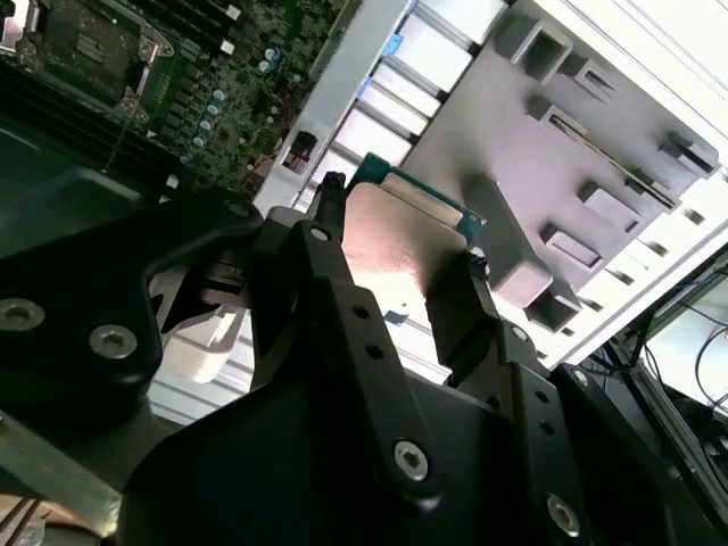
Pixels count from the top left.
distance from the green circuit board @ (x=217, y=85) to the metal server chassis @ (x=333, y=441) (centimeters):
32
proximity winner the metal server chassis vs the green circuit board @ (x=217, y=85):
metal server chassis
